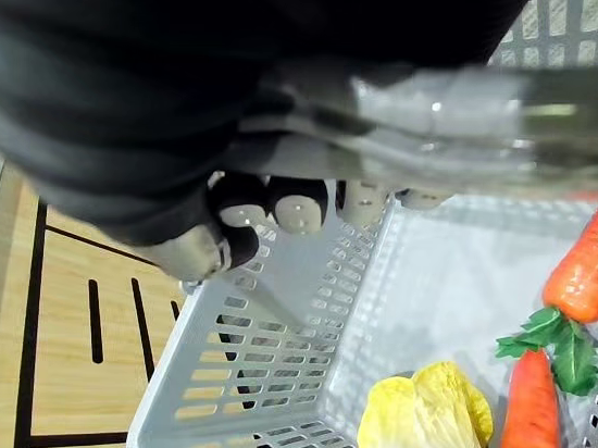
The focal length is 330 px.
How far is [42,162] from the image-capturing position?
0.061m

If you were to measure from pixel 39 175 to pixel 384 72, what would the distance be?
0.069 m

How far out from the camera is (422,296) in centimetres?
31.3

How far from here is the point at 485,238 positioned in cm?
30.0

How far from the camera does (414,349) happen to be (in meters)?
0.298

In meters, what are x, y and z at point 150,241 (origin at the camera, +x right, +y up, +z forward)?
(-0.038, -0.005, 0.086)

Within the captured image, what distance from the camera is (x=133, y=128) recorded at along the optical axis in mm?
57

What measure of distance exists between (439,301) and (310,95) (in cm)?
28.5

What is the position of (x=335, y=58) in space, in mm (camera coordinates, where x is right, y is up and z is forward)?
(7, 32, 64)

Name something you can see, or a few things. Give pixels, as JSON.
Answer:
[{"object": "yellow leafy vegetable", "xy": [423, 428]}]

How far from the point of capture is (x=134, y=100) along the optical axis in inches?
2.08

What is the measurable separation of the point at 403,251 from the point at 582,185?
0.958 ft

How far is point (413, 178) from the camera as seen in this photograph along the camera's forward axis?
0.233 feet

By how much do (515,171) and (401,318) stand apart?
282 millimetres

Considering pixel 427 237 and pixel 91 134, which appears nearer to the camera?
pixel 91 134

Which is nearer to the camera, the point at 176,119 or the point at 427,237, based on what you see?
the point at 176,119

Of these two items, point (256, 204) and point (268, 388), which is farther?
point (268, 388)

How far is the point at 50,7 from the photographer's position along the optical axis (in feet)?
0.131
